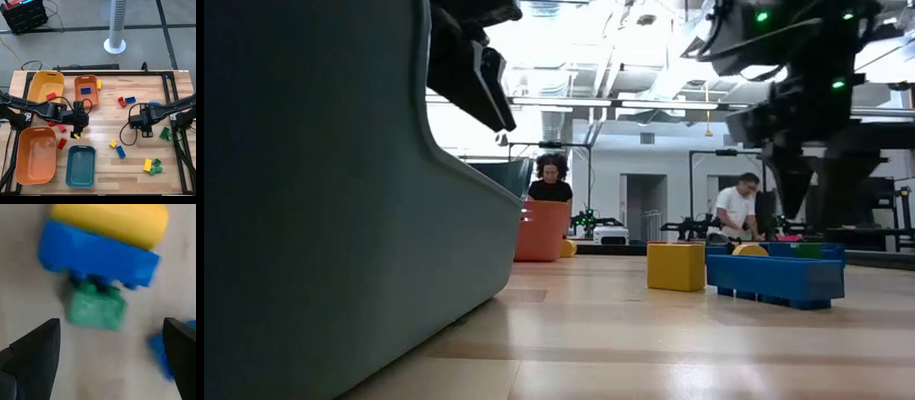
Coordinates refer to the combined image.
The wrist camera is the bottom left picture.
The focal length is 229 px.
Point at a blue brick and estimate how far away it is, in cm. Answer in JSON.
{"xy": [97, 254], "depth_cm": 12.2}
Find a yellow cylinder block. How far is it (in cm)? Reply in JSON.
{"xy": [107, 208], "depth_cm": 11.7}
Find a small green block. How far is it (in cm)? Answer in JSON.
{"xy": [96, 306], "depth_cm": 15.0}
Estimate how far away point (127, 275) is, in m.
0.13
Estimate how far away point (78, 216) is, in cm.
11.6
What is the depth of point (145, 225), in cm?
12.4
